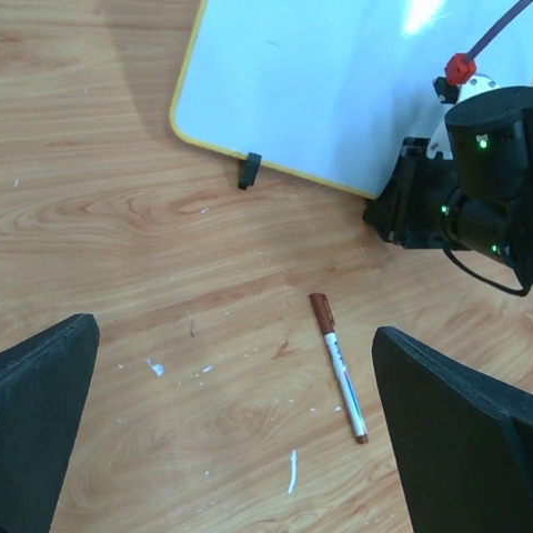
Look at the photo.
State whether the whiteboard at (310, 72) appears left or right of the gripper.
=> The whiteboard at (310, 72)? right.
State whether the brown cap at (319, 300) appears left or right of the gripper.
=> The brown cap at (319, 300)? right.
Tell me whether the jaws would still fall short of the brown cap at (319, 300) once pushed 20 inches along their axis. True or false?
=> False
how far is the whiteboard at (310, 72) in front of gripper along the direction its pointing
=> Estimated 14.4 inches.
